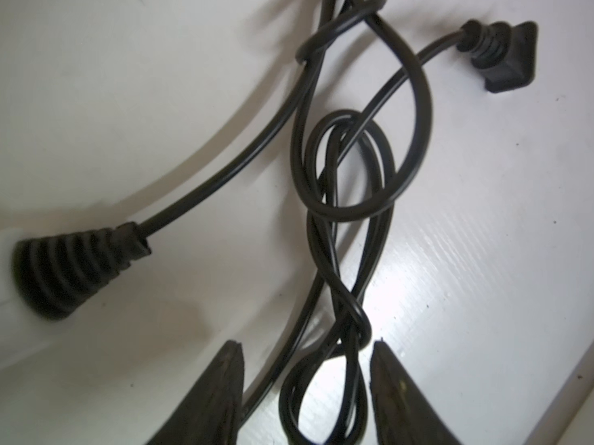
- Distance of the black plug at (500,45) from the lens, in cm?
- 12.0 centimeters
- For my lab report, what is the width of the black plug at (500,45), in cm?
- 2.9 centimeters
